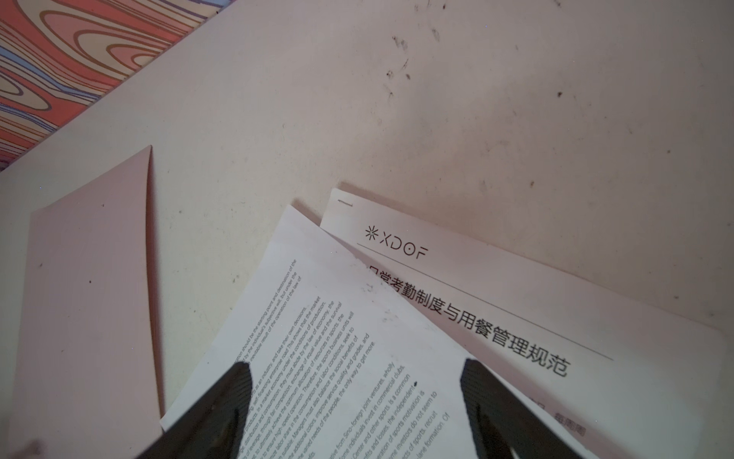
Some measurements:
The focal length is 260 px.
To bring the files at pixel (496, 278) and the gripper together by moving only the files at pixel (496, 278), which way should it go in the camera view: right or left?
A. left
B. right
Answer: A.
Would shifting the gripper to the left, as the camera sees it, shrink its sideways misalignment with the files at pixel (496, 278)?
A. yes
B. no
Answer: B.
